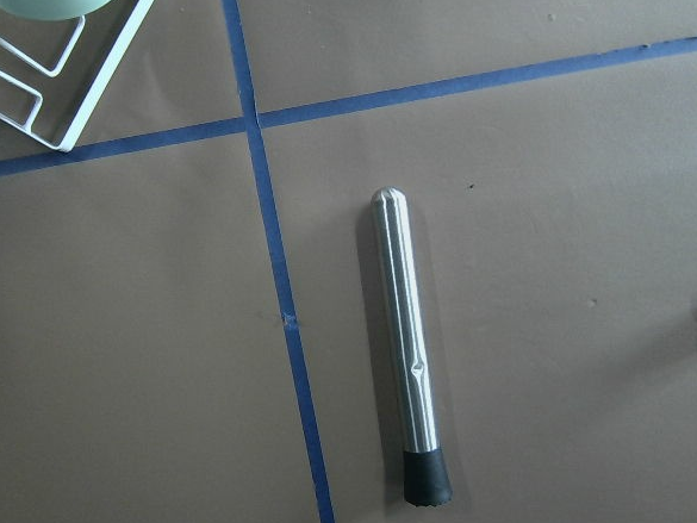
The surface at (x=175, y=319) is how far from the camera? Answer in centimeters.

36.9cm

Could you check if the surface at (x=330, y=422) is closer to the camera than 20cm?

No

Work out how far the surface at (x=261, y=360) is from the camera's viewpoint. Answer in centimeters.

37.2cm

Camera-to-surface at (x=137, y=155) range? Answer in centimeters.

36.4cm

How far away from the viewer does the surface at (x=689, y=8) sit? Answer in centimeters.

37.1cm

